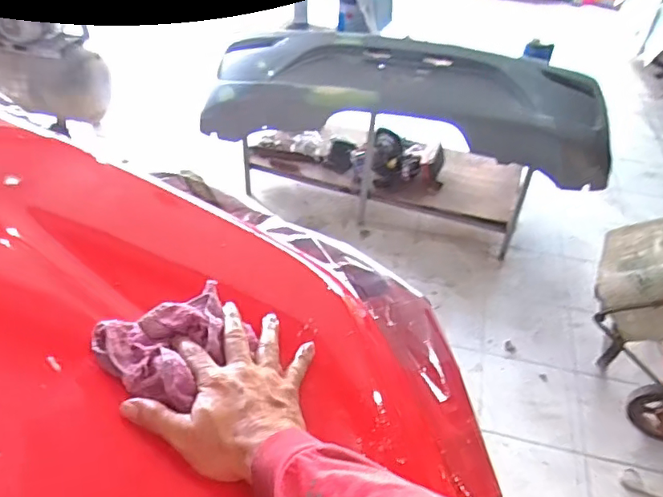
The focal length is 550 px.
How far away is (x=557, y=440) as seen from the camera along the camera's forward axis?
1.553 m

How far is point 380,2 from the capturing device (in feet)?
6.872

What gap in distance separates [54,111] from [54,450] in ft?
7.793

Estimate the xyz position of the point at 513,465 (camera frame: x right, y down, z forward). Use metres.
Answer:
(0.496, 0.592, 1.501)

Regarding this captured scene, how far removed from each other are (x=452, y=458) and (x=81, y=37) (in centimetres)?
246.2

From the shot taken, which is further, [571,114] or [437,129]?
[437,129]

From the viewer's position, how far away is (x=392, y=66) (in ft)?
6.394

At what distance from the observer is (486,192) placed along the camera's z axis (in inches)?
81.84

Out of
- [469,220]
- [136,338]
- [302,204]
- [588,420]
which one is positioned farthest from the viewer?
[302,204]

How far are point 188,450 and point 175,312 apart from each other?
0.481 ft

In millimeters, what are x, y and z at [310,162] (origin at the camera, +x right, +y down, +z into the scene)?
(-87, -354, 2261)

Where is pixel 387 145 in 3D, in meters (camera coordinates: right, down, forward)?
(0.223, -0.413, 2.201)

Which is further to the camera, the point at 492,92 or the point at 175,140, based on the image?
the point at 175,140

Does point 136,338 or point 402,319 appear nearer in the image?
point 136,338

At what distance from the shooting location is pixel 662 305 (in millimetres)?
1401

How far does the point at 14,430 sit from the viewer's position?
0.439m

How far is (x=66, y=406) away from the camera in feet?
1.517

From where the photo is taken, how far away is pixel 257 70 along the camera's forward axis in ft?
6.419

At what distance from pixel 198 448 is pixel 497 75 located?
1708 millimetres

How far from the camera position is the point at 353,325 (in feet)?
2.067

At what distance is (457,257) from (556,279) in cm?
37.2

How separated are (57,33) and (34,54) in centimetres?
12.9

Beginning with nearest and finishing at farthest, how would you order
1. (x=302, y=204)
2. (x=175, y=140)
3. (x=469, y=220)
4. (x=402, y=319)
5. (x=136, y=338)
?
(x=136, y=338) → (x=402, y=319) → (x=469, y=220) → (x=302, y=204) → (x=175, y=140)
